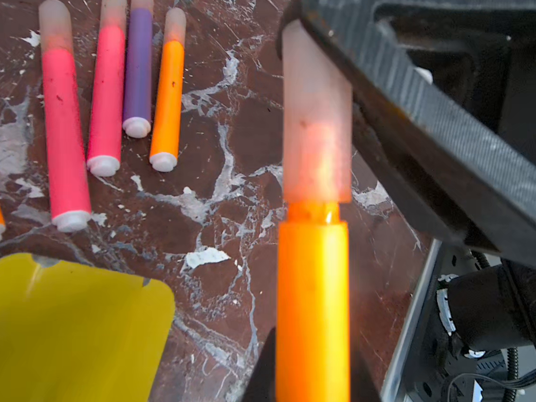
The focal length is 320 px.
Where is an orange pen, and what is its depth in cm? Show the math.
Pixel: (312, 257)
Endpoints: (278, 235), (347, 235)
Span in pixels = 347 − 278 = 69 px
True span ≈ 1.4 cm
Distance = focal length × true span / span in pixels = 320 × 1.4 / 69 = 6.5 cm
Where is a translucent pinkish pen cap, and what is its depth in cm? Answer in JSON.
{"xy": [53, 12], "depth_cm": 19.1}
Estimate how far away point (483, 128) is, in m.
0.07
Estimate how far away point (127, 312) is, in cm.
14.6
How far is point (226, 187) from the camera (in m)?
0.23
